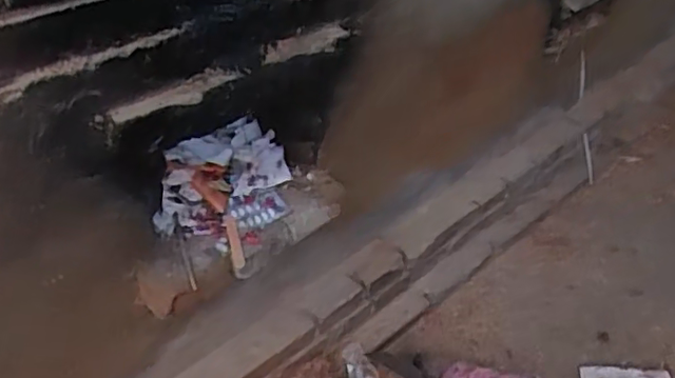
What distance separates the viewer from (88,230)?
0.757 metres

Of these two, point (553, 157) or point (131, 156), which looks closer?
point (131, 156)

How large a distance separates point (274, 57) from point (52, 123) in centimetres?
26.8

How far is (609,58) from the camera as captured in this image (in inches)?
65.29

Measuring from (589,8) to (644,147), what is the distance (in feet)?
2.014

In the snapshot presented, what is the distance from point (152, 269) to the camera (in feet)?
2.843

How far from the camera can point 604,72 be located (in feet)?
5.439

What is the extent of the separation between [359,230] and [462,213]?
0.289 m

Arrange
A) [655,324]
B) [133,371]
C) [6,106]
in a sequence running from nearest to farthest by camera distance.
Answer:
[6,106] < [133,371] < [655,324]

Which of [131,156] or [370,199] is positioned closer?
[131,156]

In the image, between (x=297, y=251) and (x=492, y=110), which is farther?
(x=492, y=110)

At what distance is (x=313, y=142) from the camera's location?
3.281ft

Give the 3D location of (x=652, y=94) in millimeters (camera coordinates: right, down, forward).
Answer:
(872, -263, 1802)

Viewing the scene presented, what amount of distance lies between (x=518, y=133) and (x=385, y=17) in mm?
698

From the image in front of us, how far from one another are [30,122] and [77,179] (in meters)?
0.092

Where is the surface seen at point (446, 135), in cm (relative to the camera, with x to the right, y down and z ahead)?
(21.6, -10.6, 128.2)

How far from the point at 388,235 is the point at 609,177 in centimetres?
71.8

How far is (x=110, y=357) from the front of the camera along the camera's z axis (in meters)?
0.904

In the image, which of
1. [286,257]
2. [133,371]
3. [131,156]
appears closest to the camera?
[131,156]

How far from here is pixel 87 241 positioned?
76.9 centimetres

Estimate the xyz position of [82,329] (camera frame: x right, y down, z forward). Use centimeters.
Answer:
(-33.9, 18.7, 85.8)

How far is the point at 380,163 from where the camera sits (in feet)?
3.770

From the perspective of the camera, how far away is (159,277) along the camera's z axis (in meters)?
0.865
